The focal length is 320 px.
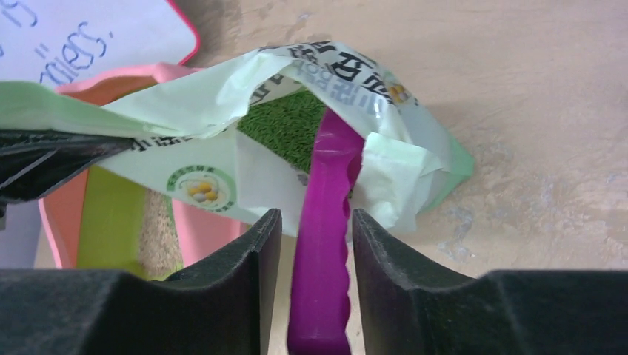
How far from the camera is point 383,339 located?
82 mm

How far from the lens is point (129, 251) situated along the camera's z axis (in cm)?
49.7

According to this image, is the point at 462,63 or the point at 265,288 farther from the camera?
the point at 462,63

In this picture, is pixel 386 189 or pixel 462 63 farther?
pixel 462 63

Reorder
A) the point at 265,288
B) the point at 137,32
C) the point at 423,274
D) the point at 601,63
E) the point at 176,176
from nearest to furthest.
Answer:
1. the point at 423,274
2. the point at 265,288
3. the point at 176,176
4. the point at 601,63
5. the point at 137,32

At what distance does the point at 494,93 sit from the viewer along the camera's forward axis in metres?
0.34

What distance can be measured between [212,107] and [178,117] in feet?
0.06

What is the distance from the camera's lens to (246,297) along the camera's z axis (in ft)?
0.27

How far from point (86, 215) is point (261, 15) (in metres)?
0.39

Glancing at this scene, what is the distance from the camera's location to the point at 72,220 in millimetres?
432

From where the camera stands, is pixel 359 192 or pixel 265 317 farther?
pixel 359 192

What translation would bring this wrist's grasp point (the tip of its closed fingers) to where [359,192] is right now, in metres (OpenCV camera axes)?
(0.023, -0.010, 0.024)

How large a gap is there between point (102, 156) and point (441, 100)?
327mm

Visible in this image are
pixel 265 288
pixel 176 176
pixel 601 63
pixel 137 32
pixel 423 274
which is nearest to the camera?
pixel 423 274

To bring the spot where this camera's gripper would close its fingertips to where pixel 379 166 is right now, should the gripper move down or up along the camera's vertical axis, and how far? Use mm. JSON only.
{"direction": "up", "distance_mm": 23}

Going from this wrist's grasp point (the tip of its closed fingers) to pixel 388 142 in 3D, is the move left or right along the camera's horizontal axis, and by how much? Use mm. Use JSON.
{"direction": "right", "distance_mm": 35}

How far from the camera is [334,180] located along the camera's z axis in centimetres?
16.5

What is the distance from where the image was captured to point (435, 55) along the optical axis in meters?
0.37

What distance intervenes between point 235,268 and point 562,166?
34.4 cm

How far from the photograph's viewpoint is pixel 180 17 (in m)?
0.46

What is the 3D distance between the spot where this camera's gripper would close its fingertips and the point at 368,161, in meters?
0.04

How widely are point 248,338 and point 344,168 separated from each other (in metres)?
0.11

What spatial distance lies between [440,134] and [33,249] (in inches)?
31.90

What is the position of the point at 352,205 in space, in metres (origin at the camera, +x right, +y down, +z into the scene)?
(0.018, 0.013, 0.177)

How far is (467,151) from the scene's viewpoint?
1.118 feet

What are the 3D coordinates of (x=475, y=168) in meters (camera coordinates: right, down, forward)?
(0.163, -0.015, 0.337)

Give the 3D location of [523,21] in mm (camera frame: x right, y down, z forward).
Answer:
(219, -174, 341)
